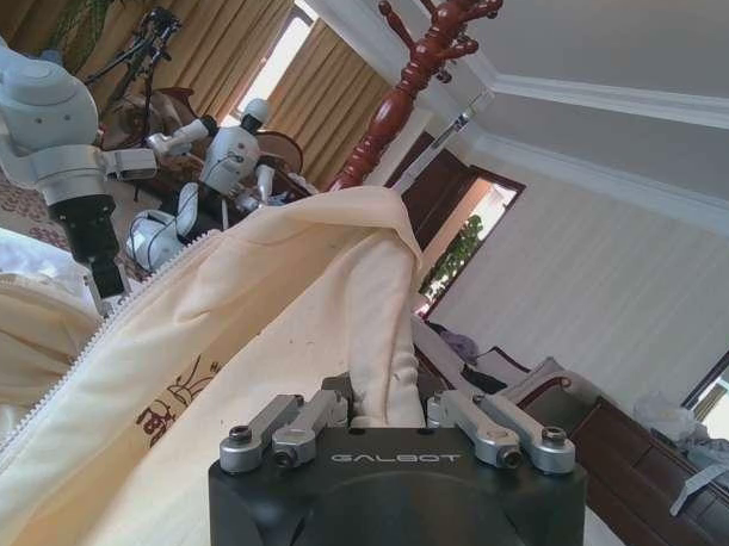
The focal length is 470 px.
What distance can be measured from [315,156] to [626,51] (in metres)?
3.389

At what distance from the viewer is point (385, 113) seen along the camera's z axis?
43.68 inches

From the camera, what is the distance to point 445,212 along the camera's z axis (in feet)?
18.614

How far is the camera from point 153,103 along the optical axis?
12.228 feet

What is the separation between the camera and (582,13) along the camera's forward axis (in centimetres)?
272.5

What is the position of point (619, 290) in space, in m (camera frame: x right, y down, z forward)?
(2.012, 0.137, 3.687)

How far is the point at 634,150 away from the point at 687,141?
0.586 m

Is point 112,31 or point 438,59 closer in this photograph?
point 438,59

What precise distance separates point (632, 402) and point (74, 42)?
522.2cm

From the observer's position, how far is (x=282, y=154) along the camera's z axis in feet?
16.078

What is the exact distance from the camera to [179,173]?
3.788 metres

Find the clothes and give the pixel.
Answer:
(279, 302)

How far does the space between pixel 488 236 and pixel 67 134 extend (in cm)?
476.0

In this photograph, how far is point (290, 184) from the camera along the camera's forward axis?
3.438 m

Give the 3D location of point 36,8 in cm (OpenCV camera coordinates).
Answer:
(-265.8, -214.4, 374.4)

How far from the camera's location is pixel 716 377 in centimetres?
293.4

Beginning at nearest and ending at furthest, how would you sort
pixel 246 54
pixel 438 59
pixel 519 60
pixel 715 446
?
pixel 438 59, pixel 715 446, pixel 519 60, pixel 246 54

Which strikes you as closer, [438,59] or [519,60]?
[438,59]
